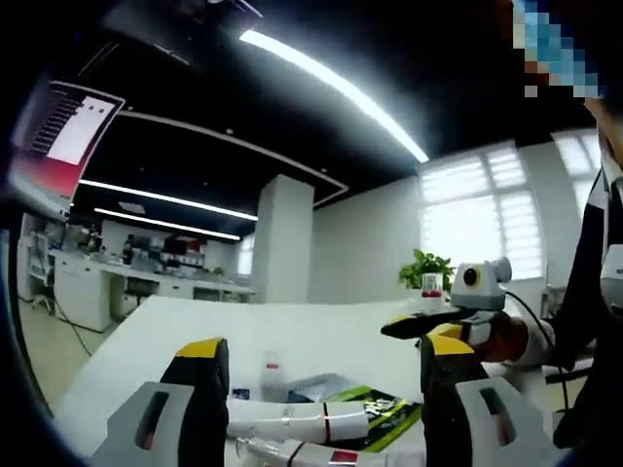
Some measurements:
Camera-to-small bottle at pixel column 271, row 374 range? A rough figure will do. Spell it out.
Twenty-one centimetres
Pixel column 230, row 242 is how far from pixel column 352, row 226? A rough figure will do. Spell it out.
Three hundred fifty-one centimetres
